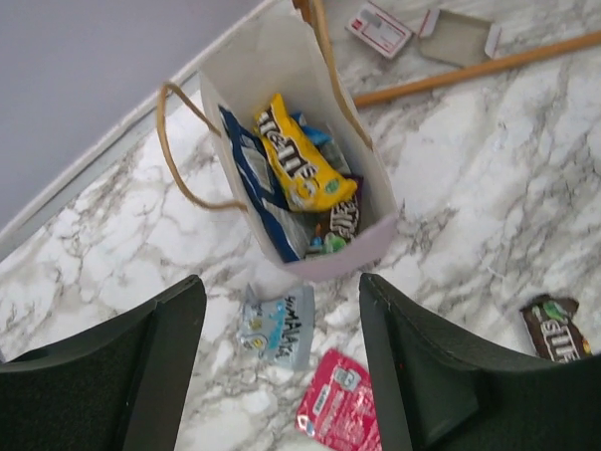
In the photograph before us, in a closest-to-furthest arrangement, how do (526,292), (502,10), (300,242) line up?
(300,242) < (526,292) < (502,10)

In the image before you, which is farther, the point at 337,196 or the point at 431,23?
the point at 431,23

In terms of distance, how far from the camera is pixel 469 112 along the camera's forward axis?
430 millimetres

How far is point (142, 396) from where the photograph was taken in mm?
87

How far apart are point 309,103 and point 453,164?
17.3cm

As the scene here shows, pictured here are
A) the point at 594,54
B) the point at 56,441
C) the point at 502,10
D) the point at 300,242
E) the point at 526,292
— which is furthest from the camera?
the point at 502,10

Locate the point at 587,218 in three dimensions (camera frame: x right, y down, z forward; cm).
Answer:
(28.8, -0.7, 38.7)

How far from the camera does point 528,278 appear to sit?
389mm

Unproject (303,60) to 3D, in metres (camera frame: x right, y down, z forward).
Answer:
(0.003, -0.128, 0.304)

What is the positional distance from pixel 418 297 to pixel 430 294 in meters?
0.013

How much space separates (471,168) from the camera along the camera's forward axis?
420mm

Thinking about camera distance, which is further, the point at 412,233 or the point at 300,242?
the point at 412,233

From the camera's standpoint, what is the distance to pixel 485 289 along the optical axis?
15.57 inches

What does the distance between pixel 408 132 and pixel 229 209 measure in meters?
0.224

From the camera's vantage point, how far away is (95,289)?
1.597ft

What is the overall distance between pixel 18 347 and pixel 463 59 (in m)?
0.647

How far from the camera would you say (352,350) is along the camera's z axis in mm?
411

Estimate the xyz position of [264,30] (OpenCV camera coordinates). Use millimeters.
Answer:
(-25, -136, 274)

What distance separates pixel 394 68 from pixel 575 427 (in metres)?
0.471

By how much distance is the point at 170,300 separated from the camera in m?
0.111

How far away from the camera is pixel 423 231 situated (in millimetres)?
418

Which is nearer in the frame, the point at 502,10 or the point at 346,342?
the point at 346,342

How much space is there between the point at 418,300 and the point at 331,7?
36.7cm
